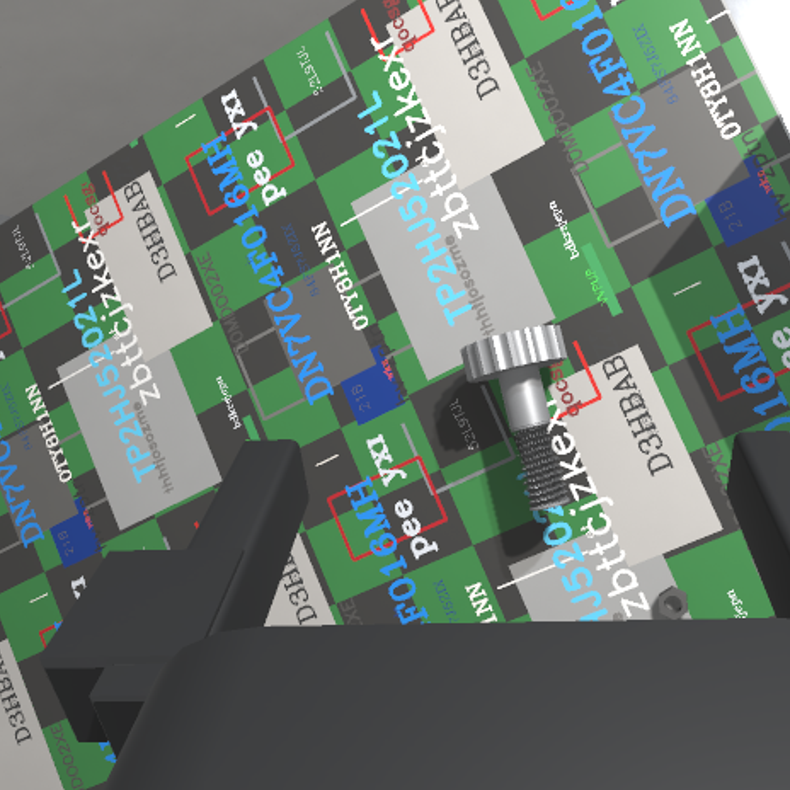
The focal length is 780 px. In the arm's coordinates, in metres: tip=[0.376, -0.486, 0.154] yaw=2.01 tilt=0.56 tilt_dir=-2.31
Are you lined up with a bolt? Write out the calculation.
Bolt: pixel (525, 400)
Spot straight below the gripper: (626, 422)
Gap right in the image ~ -0.042 m
Gap up in the image ~ 0.011 m
Image right, in the arm's axes = (cos(yaw), sin(yaw)) = (cos(2.01), sin(2.01)) = (-0.425, 0.905)
Image up, in the arm's axes = (-sin(yaw), cos(yaw)) = (-0.905, -0.425)
Move = gap right * image right + gap up * image up = -0.042 * (-0.425, 0.905) + 0.011 * (-0.905, -0.425) = (0.008, -0.043) m
Goal = tip + move = (0.376, -0.486) + (0.008, -0.043) = (0.384, -0.529) m
Length of the move = sqrt(0.008**2 + (-0.043)**2) = 0.044 m
Lined up (within 0.02 m)? 0.044 >= 0.02, so no
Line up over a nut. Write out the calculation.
Nut: pixel (673, 612)
Spot straight below the gripper: (626, 422)
Gap right in the image ~ 0.021 m
Gap up in the image ~ -0.089 m
Image right, in the arm's axes = (cos(yaw), sin(yaw)) = (cos(2.01), sin(2.01)) = (-0.425, 0.905)
Image up, in the arm's axes = (-sin(yaw), cos(yaw)) = (-0.905, -0.425)
Move = gap right * image right + gap up * image up = 0.021 * (-0.425, 0.905) + (-0.089) * (-0.905, -0.425) = (0.072, 0.057) m
Goal = tip + move = (0.376, -0.486) + (0.072, 0.057) = (0.448, -0.429) m
Length of the move = sqrt(0.072**2 + 0.057**2) = 0.092 m
Lined up before moving (within 0.02 m)? 0.092 >= 0.02, so no
